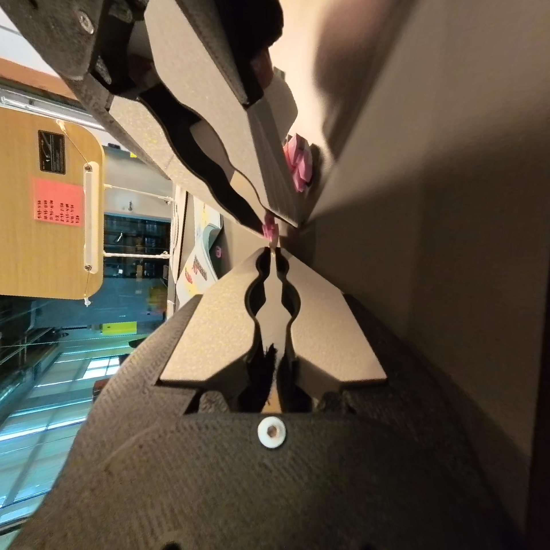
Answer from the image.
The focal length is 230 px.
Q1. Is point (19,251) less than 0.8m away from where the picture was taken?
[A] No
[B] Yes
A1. [B] Yes

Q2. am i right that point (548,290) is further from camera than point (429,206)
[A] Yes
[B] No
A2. [B] No

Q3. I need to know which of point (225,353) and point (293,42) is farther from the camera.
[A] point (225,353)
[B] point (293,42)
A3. [B] point (293,42)

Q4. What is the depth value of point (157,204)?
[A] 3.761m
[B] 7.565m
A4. [A] 3.761m

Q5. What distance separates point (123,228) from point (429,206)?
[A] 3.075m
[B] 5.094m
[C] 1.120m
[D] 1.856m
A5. [B] 5.094m

